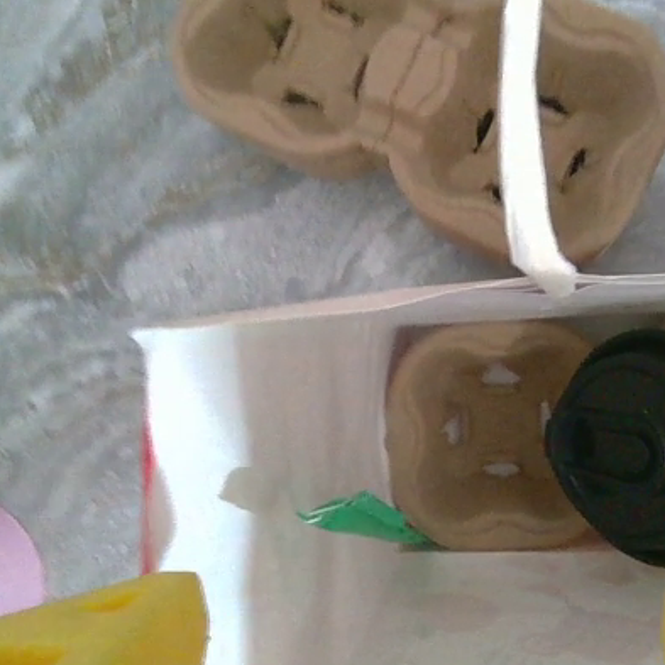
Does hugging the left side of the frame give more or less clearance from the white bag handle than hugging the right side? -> more
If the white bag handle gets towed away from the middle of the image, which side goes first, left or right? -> right
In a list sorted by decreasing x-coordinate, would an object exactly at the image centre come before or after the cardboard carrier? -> after
